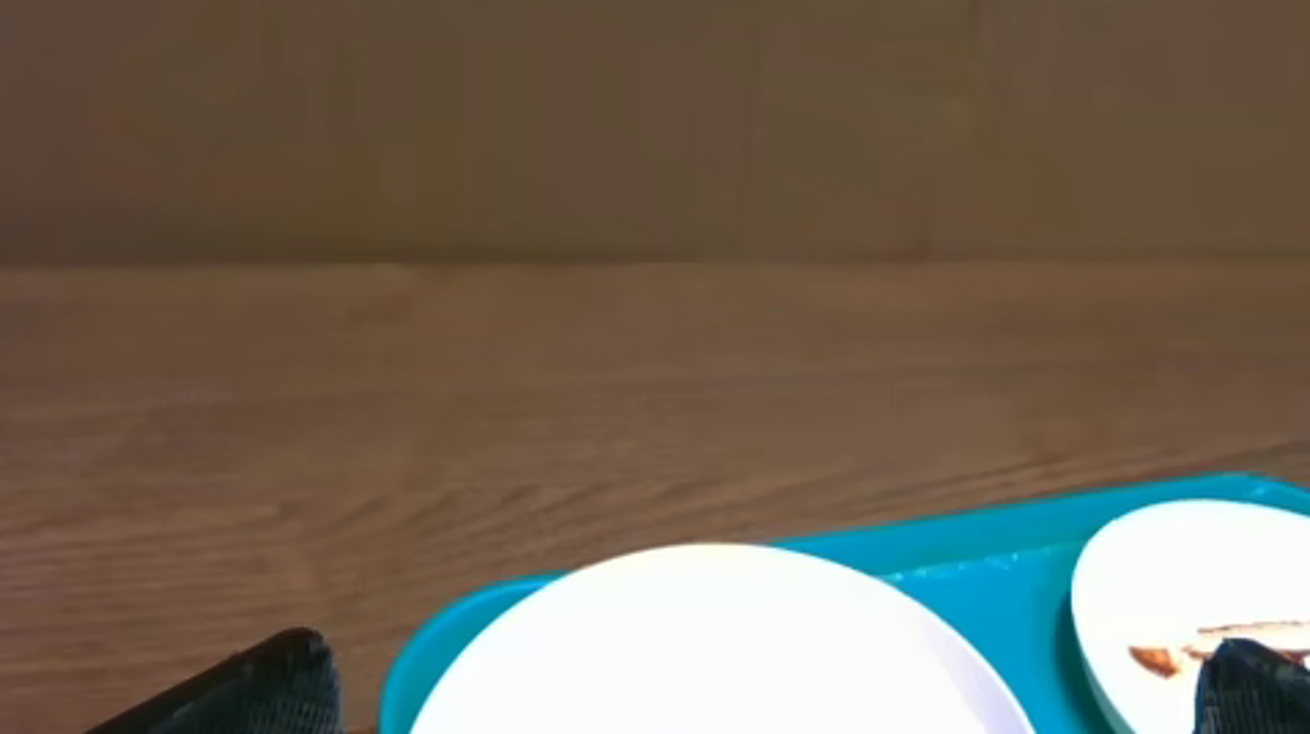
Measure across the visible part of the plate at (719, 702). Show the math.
Real size: about 18.1 cm
Edges: (428, 699), (1012, 699)
Size in pixels = 1012 - 428 = 584 px
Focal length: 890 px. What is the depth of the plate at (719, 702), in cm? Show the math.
Depth = focal length * real size / size in pixels = 890 * 18.1 / 584 = 27.6 cm
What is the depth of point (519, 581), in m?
0.321
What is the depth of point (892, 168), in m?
0.627
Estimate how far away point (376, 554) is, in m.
0.347
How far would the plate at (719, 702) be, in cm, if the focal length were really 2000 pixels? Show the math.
Depth = focal length * real size / size in pixels = 2000 * 18.1 / 584 = 62.0 cm
